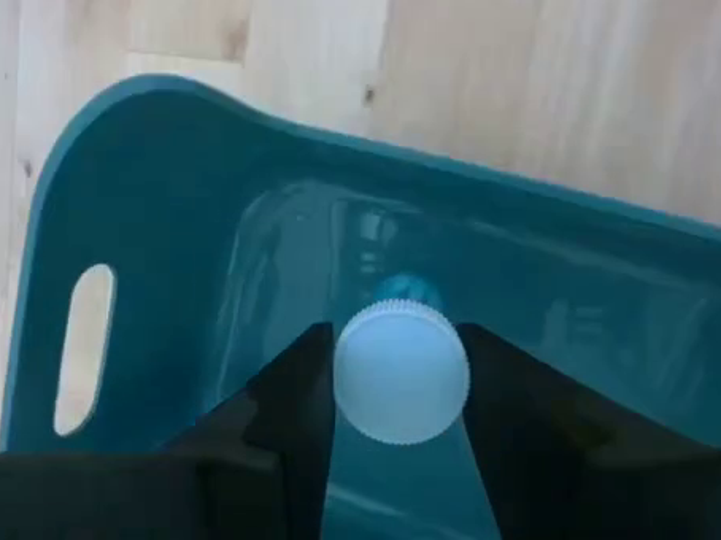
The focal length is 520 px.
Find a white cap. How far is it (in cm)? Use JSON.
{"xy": [402, 375], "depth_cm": 9.5}
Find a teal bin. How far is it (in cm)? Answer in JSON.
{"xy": [258, 219], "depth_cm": 17.8}
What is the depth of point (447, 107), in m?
0.163
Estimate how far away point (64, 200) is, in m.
0.110
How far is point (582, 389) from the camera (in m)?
0.074
